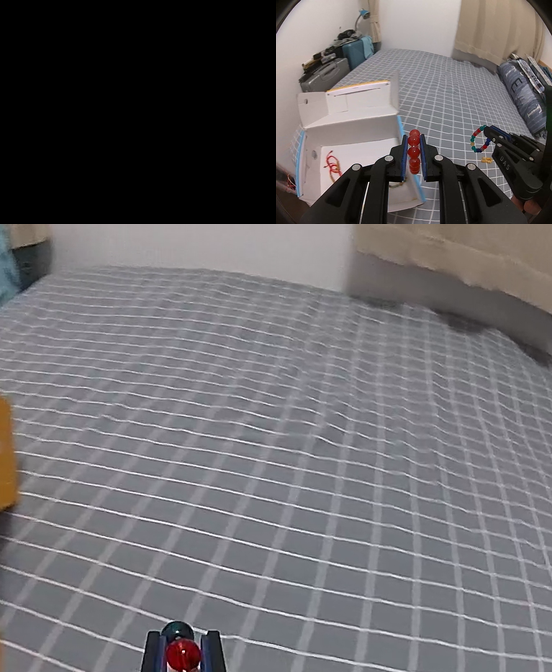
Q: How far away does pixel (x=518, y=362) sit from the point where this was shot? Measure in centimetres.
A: 93.6 cm
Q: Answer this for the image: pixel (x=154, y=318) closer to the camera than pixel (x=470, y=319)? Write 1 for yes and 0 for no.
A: 1
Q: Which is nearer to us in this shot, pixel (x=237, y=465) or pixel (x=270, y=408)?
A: Pixel (x=237, y=465)
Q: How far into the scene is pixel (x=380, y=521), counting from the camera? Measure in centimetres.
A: 49.9 cm
